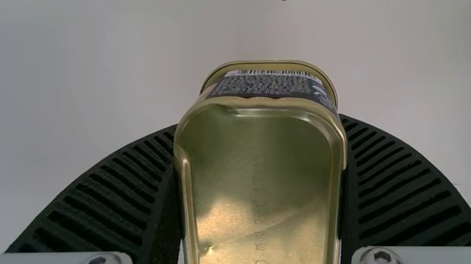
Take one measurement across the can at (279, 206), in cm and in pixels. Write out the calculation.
Physical size ~ 4.5 cm
Endpoints: (182, 206), (338, 206)
Size in pixels = 338 - 182 = 156 px
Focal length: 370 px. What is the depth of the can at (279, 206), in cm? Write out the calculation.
Distance from the camera = focal length * physical size / size in pixels = 370 * 4.5 / 156 = 10.7 cm
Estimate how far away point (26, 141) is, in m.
0.253
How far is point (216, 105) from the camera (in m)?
0.098
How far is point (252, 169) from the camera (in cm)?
10.2
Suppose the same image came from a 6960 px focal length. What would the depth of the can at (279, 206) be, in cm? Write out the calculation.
Distance from the camera = focal length * physical size / size in pixels = 6960 * 4.5 / 156 = 200.8 cm
